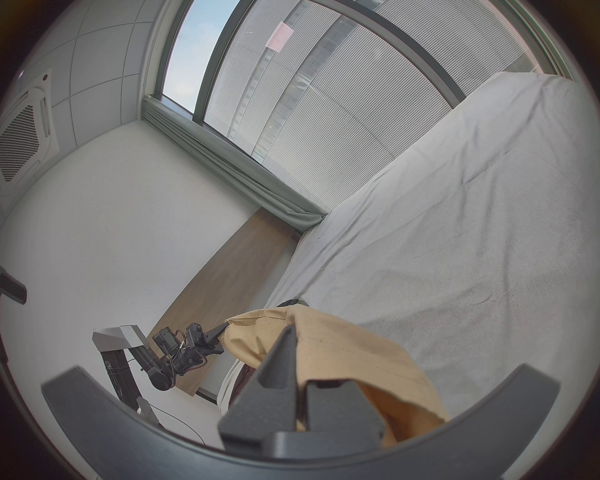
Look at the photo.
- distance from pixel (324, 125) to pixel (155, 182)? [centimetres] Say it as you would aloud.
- One hundred forty-four centimetres.
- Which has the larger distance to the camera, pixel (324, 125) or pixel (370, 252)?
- Pixel (324, 125).
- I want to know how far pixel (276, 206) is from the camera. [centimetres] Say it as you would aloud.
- One hundred thirty-seven centimetres.
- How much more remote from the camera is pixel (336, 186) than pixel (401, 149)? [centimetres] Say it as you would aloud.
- Thirty-six centimetres.
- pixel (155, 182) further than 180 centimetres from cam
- Nope.
